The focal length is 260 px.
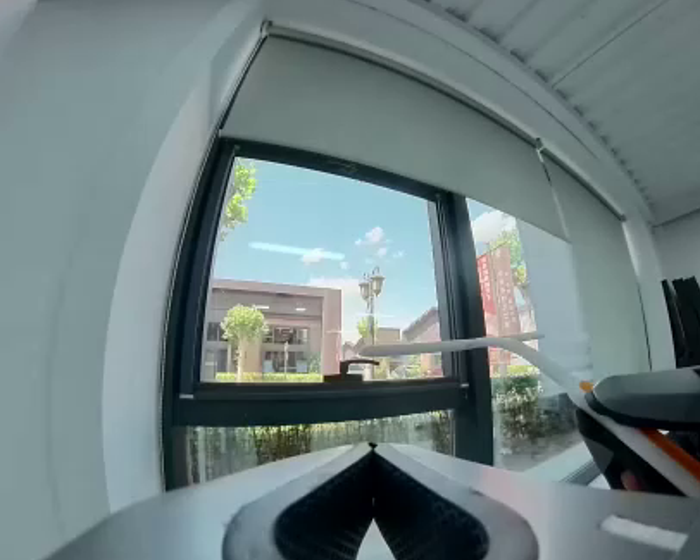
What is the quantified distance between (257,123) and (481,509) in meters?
0.927

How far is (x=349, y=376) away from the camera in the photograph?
0.683 m

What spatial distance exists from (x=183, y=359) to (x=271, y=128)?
26.82 inches

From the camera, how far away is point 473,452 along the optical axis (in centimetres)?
66.5

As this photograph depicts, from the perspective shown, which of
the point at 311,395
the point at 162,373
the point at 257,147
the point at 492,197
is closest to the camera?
the point at 162,373

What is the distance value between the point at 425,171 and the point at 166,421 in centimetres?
104.6

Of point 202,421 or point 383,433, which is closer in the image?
point 202,421

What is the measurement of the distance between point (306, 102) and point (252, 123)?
221 mm

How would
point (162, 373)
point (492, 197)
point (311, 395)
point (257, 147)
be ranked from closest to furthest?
point (162, 373)
point (311, 395)
point (257, 147)
point (492, 197)

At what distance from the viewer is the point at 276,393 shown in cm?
57.6

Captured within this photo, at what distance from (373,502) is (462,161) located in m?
1.195

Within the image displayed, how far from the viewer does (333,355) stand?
0.701 meters

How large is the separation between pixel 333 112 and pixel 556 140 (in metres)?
1.563

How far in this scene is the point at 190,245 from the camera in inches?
23.54

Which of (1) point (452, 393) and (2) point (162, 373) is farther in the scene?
(1) point (452, 393)

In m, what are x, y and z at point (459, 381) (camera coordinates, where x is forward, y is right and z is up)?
(0.740, 0.347, -0.318)

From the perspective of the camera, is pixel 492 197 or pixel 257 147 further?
pixel 492 197

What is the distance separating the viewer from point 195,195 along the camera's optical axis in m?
0.631

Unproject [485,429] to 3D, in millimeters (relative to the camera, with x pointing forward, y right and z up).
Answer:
(680, 431, -472)

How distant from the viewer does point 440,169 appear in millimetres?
932

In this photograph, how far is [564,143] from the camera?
1.405 m

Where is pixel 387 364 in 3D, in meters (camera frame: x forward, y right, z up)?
(0.733, 0.108, -0.248)

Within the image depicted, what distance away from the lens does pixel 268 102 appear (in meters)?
0.780
